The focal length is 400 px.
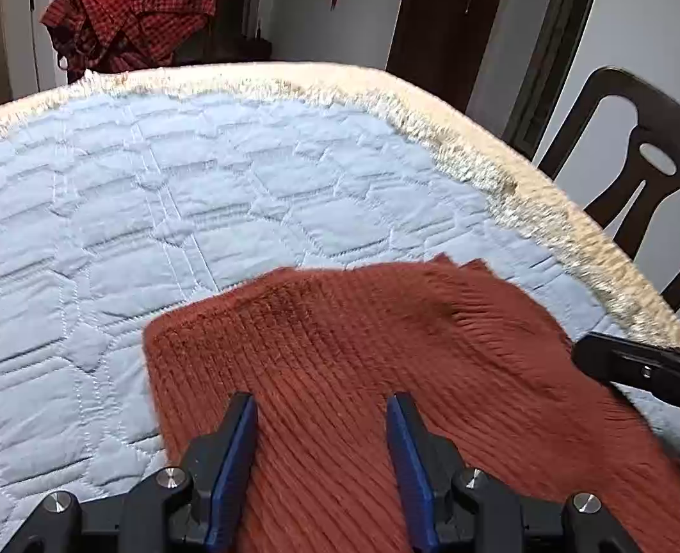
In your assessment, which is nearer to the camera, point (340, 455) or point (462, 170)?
point (340, 455)

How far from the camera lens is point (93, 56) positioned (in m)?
0.698

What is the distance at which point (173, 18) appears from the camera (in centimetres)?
74.7

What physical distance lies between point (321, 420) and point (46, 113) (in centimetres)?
40.5

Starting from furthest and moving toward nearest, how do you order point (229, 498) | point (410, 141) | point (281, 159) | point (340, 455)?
point (410, 141)
point (281, 159)
point (340, 455)
point (229, 498)

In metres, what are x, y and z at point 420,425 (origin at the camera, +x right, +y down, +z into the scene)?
(0.022, 0.039, 0.099)

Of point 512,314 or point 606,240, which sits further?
point 606,240

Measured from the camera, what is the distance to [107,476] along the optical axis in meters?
0.105

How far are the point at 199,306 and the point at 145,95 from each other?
0.311 meters

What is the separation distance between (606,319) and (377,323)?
0.569ft

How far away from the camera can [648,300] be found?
248 mm

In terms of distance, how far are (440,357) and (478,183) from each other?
19.9 cm

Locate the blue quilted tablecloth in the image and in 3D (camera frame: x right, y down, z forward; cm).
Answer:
(36, 274), at (-15.7, -0.3, 16.0)

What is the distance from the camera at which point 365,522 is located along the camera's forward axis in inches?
3.69

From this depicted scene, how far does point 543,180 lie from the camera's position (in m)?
0.350

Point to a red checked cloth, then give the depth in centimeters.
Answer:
[140, 13], 69.4 centimeters

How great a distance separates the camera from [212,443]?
0.288 ft

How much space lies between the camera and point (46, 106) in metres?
0.307

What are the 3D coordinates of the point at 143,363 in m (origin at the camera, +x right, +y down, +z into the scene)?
(-0.079, 0.034, 0.141)

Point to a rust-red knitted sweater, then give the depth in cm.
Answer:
(389, 370), 13.7 cm
